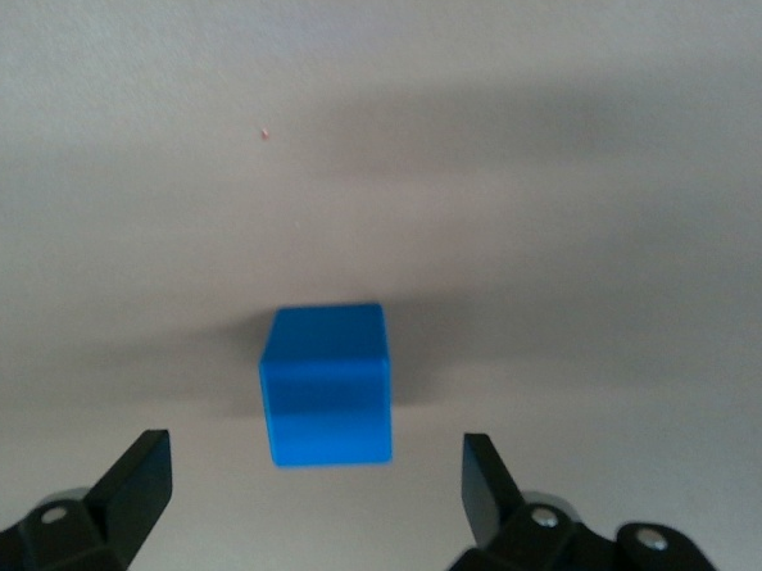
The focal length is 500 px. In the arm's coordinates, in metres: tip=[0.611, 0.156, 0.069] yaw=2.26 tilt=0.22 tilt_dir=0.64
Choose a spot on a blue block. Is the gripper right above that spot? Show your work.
Blue block: at (323, 362)
Spot straight below the gripper: (326, 401)
Gap right in the picture: about 0.000 m
Gap up in the picture: about 0.016 m
Picture right, in the arm's axes = (cos(yaw), sin(yaw)) = (cos(2.26), sin(2.26)) = (-0.636, 0.772)
Picture up, in the arm's axes = (-sin(yaw), cos(yaw)) = (-0.772, -0.636)
Move = gap right * picture right + gap up * picture up = 0.000 * (-0.636, 0.772) + 0.016 * (-0.772, -0.636) = (-0.012, -0.010) m
New position = tip + move = (0.611, 0.156) + (-0.012, -0.010) = (0.599, 0.146) m
Distance to move = sqrt((-0.012)^2 + (-0.010)^2) = 0.016 m
Lined up (within 0.02 m)? 0.016 < 0.02, so yes
